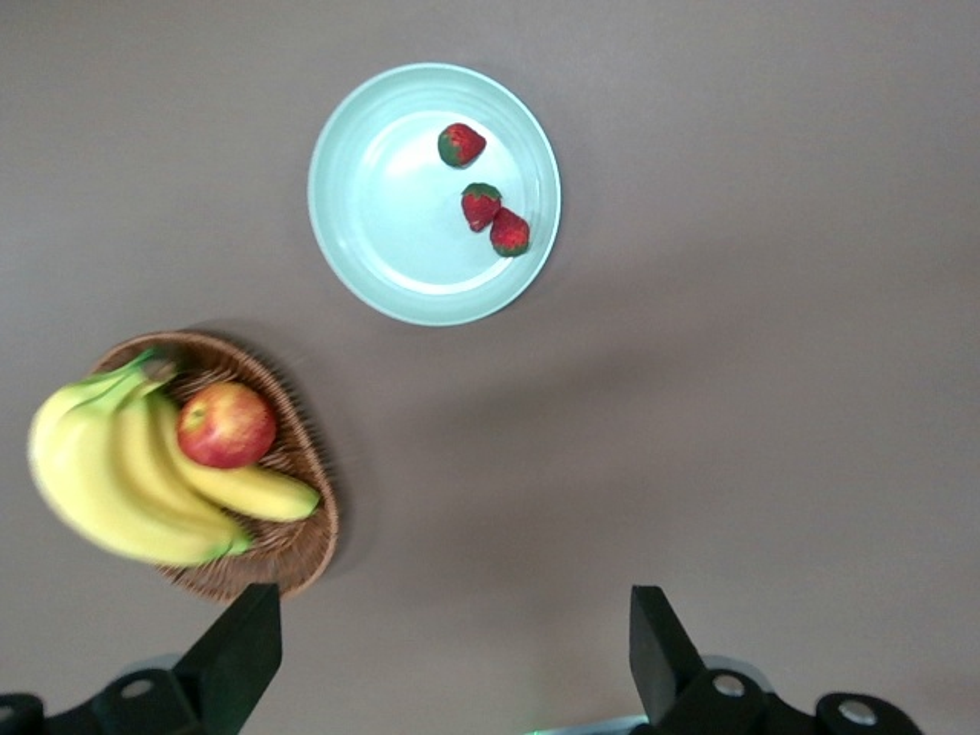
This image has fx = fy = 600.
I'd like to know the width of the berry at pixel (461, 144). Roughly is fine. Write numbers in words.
thirty-two millimetres
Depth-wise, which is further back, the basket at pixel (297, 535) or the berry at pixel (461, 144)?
the basket
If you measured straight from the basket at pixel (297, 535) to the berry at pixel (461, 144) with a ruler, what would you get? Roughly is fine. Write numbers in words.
three hundred eighty-eight millimetres
